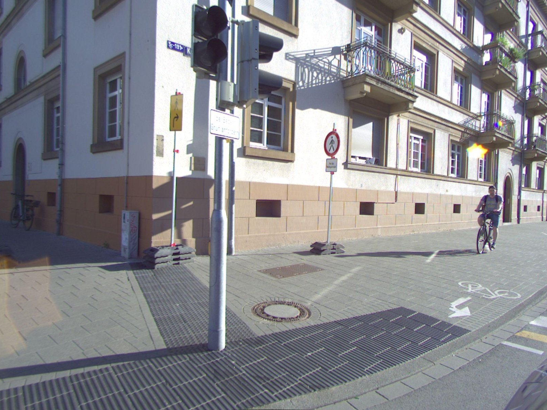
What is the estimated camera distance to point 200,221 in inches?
285

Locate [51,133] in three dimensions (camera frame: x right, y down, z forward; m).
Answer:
(-7.13, -2.21, 10.88)

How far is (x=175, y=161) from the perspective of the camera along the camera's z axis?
6245mm

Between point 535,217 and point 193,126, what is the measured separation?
1059 inches

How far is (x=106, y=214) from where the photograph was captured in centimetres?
794

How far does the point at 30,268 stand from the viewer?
568 centimetres

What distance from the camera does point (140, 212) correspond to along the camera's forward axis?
6886 millimetres

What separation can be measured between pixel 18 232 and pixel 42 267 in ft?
18.2

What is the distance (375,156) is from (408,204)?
2.52 meters

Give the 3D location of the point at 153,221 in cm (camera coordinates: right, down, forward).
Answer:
(-234, 31, 660)

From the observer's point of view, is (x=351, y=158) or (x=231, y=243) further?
(x=351, y=158)

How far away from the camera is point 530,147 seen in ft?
72.1

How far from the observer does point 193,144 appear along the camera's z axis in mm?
7108

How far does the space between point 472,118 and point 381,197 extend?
8.61m

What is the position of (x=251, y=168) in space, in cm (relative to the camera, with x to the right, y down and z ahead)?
(-53, -85, 810)

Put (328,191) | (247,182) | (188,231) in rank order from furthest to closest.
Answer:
(328,191)
(247,182)
(188,231)

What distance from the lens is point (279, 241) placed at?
8.72 meters

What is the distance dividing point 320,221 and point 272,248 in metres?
2.06

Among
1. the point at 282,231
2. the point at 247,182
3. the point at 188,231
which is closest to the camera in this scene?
the point at 188,231

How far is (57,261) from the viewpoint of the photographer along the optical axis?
20.1ft

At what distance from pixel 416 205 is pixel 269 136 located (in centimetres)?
664

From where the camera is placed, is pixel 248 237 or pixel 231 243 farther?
pixel 248 237

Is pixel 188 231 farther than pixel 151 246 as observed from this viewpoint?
Yes
